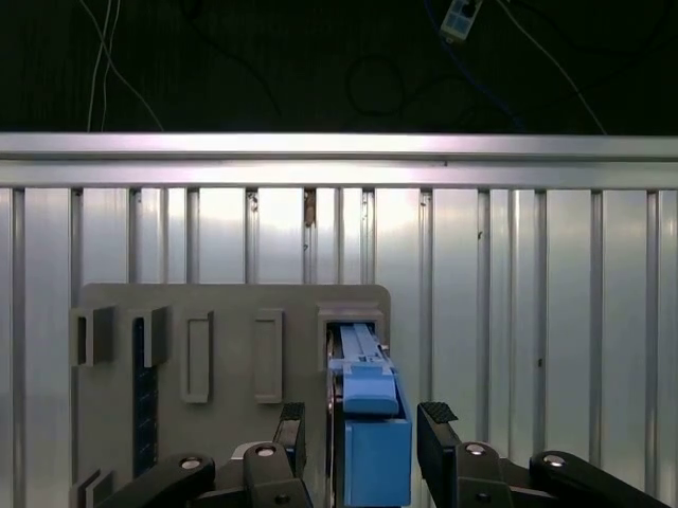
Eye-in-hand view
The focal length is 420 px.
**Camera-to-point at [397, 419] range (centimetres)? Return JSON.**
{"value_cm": 13.0}

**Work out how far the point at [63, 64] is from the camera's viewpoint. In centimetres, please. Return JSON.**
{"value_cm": 110.8}

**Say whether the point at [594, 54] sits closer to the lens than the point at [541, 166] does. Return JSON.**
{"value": false}

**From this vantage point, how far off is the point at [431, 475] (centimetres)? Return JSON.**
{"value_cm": 12.5}

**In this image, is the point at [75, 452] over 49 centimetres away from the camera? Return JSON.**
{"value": false}

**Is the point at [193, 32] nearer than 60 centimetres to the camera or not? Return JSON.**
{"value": false}

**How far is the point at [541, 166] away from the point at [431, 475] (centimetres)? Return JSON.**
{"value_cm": 23.6}

